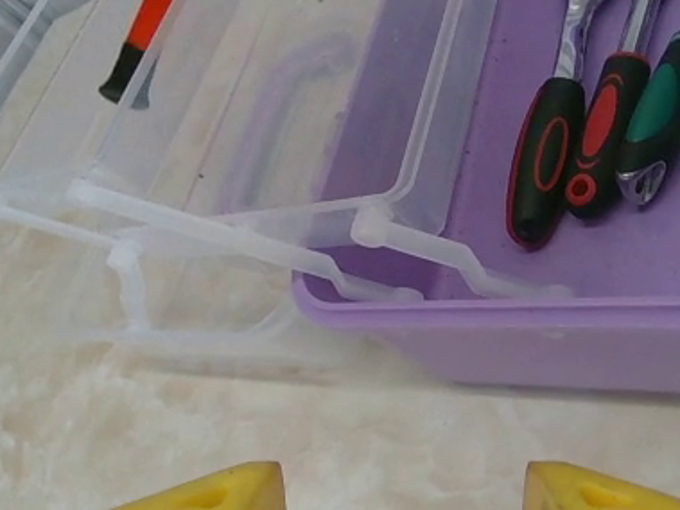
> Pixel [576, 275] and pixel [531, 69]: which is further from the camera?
pixel [531, 69]
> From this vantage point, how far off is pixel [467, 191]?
29.0 centimetres
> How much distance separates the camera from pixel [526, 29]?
31.6 centimetres
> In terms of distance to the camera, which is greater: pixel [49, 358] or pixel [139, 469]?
pixel [49, 358]
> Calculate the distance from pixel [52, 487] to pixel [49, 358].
8.6 centimetres
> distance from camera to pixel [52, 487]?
35.8 centimetres
